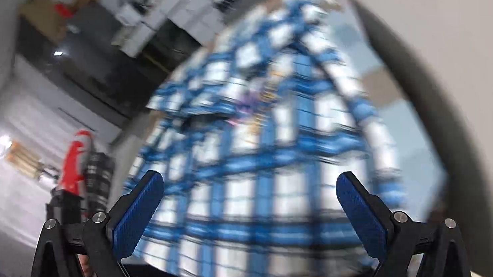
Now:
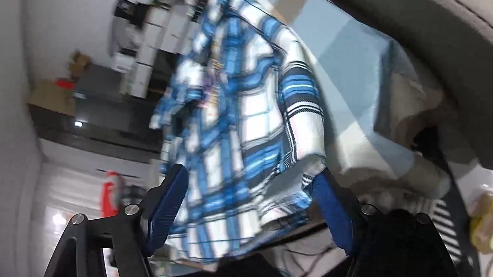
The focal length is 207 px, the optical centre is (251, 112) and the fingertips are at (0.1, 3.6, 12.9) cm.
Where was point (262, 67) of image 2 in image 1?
[346, 142]
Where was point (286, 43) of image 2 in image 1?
[381, 140]
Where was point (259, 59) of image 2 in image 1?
[339, 129]
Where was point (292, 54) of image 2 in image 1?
[390, 159]
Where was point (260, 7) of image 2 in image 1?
[351, 76]
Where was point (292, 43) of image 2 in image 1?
[389, 146]
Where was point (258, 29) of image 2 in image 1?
[343, 97]
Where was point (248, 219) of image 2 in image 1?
[285, 262]
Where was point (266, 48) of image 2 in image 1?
[347, 119]
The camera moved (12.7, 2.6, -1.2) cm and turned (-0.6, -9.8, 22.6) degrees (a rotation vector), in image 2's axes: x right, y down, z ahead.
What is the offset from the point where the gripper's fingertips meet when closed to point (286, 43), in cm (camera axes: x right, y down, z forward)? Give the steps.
Same point in image 1: (381, 140)
Lens distortion: too large to triangulate
Depth: about 16.4 cm
Right of the camera: about 2.9 cm
Down from the camera: about -5.7 cm
From the fingertips = (right, down, depth) - fingertips = (2.9, -5.7, 16.4) - (0.1, 3.6, 12.9) = (2.8, -9.3, 3.5) cm
If I closed now, would that point be between the fingertips? no
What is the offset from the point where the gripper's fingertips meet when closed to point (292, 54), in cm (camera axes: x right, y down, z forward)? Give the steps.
Same point in image 1: (390, 159)
Lens distortion: too large to triangulate
Depth: about 15.0 cm
Right of the camera: about 3.1 cm
Down from the camera: about -4.3 cm
From the fingertips = (right, down, depth) - fingertips = (3.1, -4.3, 15.0) - (0.1, 3.6, 12.9) = (3.0, -7.9, 2.1) cm
If I closed now, would that point be between the fingertips? no
